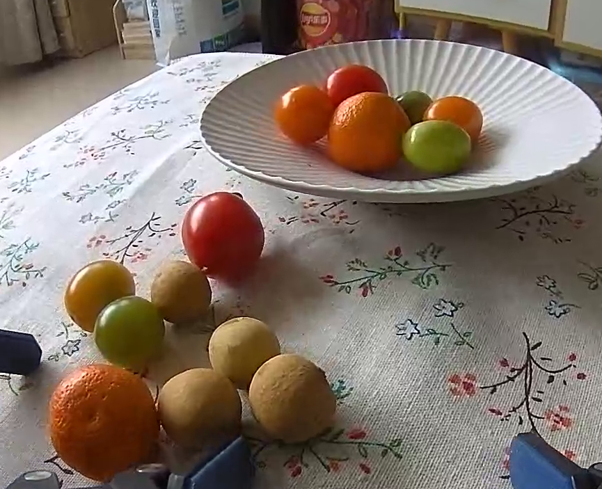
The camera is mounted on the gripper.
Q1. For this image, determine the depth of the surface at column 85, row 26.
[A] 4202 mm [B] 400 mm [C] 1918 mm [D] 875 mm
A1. C

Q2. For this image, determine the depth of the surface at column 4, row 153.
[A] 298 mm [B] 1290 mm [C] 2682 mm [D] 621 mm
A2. B

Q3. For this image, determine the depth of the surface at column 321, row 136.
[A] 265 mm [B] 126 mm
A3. A

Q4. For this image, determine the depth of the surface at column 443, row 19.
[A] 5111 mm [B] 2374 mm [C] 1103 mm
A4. C

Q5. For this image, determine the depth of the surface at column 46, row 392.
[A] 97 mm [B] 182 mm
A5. B

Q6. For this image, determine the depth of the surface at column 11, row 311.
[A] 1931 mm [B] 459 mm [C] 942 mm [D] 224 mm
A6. D

